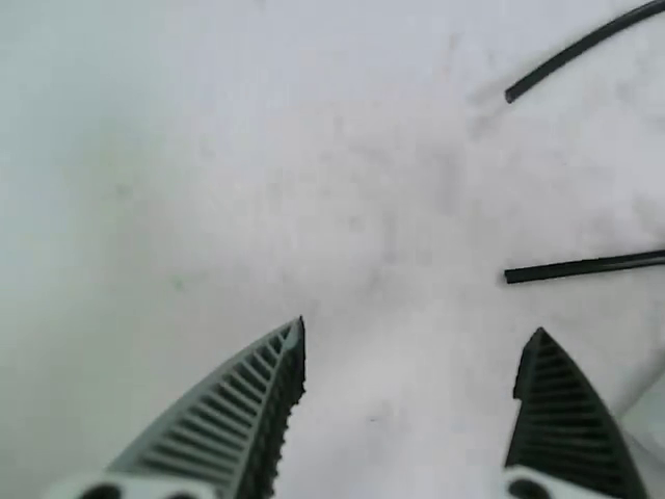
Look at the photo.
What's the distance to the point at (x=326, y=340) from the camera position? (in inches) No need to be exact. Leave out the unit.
6

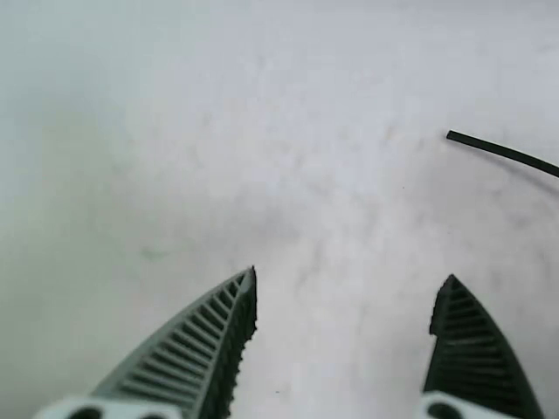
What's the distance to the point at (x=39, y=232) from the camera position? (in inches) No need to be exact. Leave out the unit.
7

